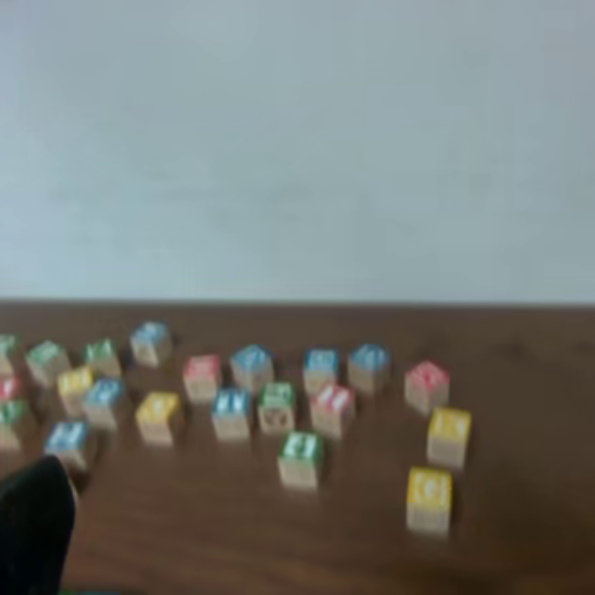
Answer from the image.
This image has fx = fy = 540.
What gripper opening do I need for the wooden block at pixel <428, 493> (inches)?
roughly 1.2 inches
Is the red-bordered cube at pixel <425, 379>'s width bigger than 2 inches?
no
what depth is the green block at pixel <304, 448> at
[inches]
roughly 16.8 inches
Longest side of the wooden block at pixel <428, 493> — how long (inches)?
roughly 1.7 inches
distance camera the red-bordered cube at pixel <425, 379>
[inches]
roughly 19.1 inches
